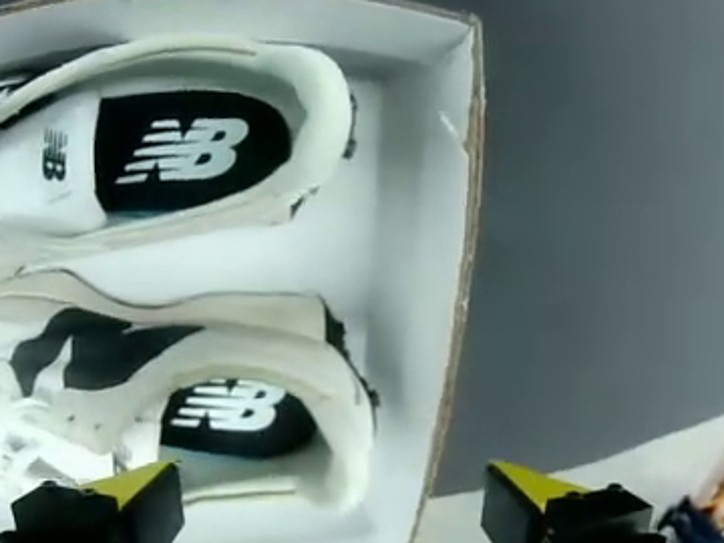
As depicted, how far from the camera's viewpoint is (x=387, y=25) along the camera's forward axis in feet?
0.475

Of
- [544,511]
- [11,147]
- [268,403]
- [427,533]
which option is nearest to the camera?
[544,511]

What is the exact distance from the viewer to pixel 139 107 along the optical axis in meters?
0.164

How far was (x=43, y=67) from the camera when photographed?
0.141m

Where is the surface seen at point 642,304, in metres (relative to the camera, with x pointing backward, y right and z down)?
(-0.358, 0.281, 0.026)

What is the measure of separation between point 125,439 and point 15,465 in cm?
6.6

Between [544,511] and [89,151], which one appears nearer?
[544,511]

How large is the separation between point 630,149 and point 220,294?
1.146 ft

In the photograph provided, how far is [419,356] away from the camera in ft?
0.632

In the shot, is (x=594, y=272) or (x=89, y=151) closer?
(x=89, y=151)

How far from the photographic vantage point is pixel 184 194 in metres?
0.171

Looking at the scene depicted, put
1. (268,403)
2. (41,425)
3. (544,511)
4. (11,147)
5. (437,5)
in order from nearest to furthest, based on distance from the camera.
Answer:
(544,511) → (11,147) → (41,425) → (268,403) → (437,5)

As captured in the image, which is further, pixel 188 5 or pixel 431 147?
pixel 431 147

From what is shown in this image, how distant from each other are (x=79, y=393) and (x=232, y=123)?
5.27 inches

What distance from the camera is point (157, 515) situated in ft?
0.252

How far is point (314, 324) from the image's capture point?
23.2cm

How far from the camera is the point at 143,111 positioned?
165 mm

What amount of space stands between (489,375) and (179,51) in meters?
0.292

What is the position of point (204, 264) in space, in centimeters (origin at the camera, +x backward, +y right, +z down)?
(-22.7, -8.8, -0.5)

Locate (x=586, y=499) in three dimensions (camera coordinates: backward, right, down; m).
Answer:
(-0.074, 0.050, 0.048)

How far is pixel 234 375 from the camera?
155 millimetres

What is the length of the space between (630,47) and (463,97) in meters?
0.286

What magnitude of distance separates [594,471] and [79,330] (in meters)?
2.220
